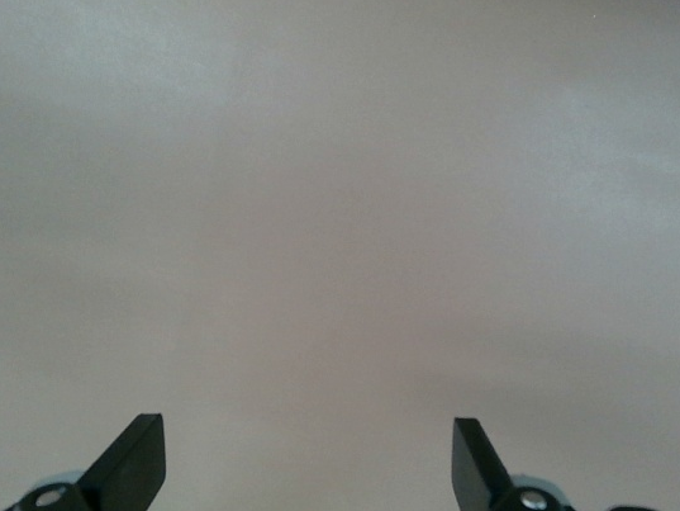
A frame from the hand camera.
Input: How far off is point [53, 496] from whoever took this picture? I need it in cm.
Output: About 10.8 centimetres.
Input: How far is point [341, 505] from point [276, 465]? I need it in cm.
Output: About 9.3 centimetres.
Input: How much distance lies between point [559, 336] and point [415, 39], point to point? I need it in cm.
Output: About 36.6 centimetres.
Input: So how far away from us is point [370, 427] in this picture? I need it in cm.
Output: About 57.9 centimetres.
Input: If I drew a straight line from point [597, 471] to point [53, 496], how long would it be? I need it in cm.
Output: About 62.9 centimetres.
Input: Depth of point [341, 505] from the viewer? I need it in cm.
Output: About 59.5 centimetres.
Input: From the camera, how far is point [559, 336]? I need it in cm.
Output: About 55.5 centimetres.
Input: Work out how far point [415, 39] is from the camera's viewpoint. I need it in cm.
Output: About 51.5 centimetres.
